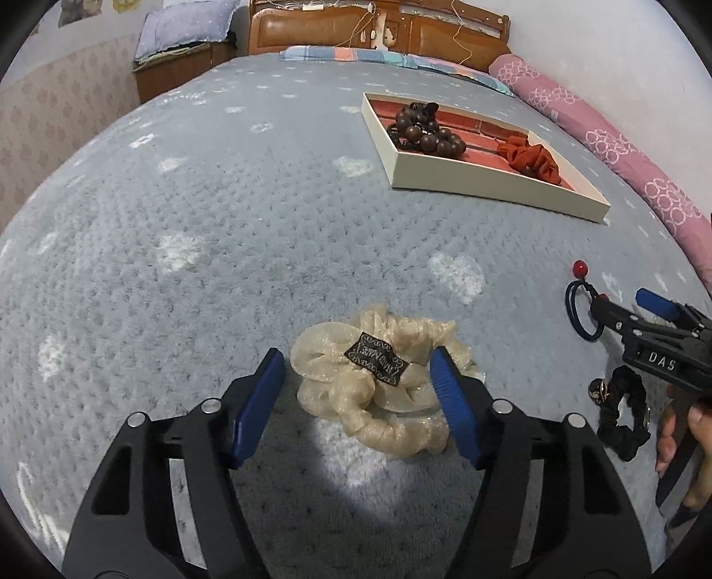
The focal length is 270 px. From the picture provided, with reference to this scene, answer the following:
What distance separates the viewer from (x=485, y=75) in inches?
44.33

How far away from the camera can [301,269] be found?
0.160 m

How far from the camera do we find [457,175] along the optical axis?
22.0 cm

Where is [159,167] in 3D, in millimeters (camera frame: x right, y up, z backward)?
(-218, 129, -227)

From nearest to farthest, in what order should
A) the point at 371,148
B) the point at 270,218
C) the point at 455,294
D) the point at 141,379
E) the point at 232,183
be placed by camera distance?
the point at 141,379
the point at 455,294
the point at 270,218
the point at 232,183
the point at 371,148

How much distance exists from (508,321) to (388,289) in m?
0.080

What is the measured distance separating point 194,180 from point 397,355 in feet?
0.757

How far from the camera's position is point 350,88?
520mm

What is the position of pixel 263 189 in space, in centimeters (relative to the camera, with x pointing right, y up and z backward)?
(-7.6, 7.7, -20.9)

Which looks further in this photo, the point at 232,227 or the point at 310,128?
the point at 310,128

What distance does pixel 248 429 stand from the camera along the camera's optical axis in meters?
0.068

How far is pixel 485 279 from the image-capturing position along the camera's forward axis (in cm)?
17.3

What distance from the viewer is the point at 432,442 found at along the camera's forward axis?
0.320ft

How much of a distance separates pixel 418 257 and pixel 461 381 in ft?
0.349

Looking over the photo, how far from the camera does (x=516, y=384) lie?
12.6 cm

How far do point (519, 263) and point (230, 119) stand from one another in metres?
0.419

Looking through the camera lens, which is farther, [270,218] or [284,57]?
[284,57]
